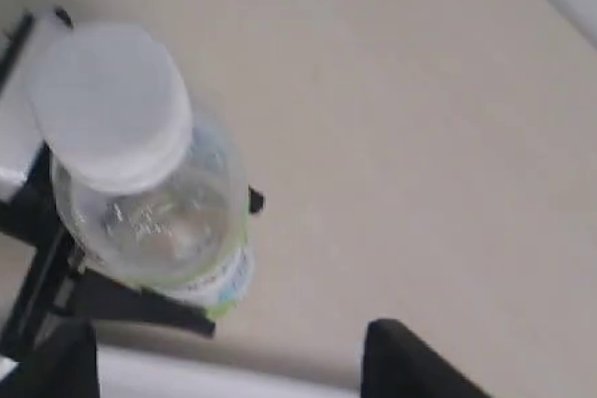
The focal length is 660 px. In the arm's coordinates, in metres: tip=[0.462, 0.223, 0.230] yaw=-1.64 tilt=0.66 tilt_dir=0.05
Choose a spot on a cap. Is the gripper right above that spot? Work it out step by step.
Cap: at (110, 107)
Where the gripper would land: (256, 382)
Gap right in the picture ≈ -0.032 m
Gap up in the picture ≈ 0.063 m
Picture right, in the arm's axes = (cos(yaw), sin(yaw)) = (cos(-1.64), sin(-1.64)) = (-0.069, -0.998)
Picture up, in the arm's axes = (-sin(yaw), cos(yaw)) = (0.998, -0.069)
Move = gap right × picture right + gap up × picture up = -0.032 × (-0.069, -0.998) + 0.063 × (0.998, -0.069) = (0.065, 0.028) m
New position = tip + move = (0.462, 0.223) + (0.065, 0.028) = (0.527, 0.251) m
Length of the move = √(0.065² + 0.028²) = 0.071 m
Lined up (within 0.02 m)? 0.071 ≥ 0.02, so no
